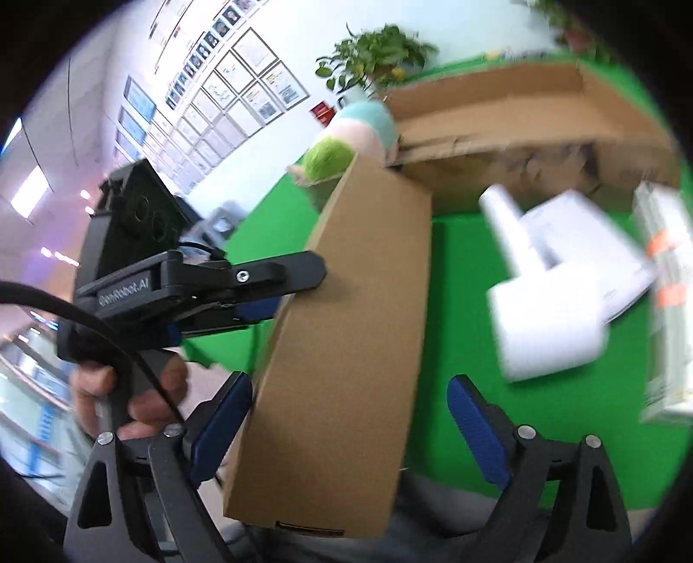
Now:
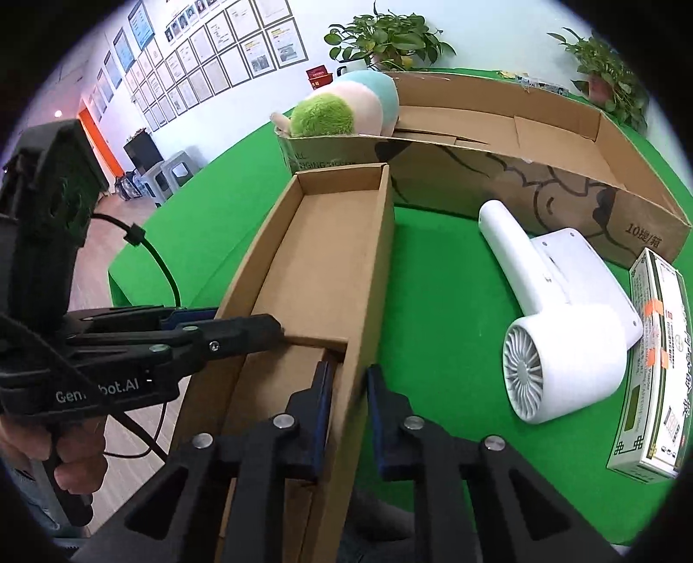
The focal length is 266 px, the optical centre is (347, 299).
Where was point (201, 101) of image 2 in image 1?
[224, 158]
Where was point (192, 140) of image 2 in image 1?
[226, 196]
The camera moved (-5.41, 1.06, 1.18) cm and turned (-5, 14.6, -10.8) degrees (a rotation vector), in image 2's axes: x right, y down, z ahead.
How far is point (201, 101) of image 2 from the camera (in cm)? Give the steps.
Match in image 1: (224, 158)
Lens distortion: too large to triangulate
Estimated depth ≈ 148.9 cm
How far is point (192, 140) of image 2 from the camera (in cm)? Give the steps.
Match in image 1: (226, 196)
Lens distortion: too large to triangulate
Estimated depth ≈ 193.0 cm
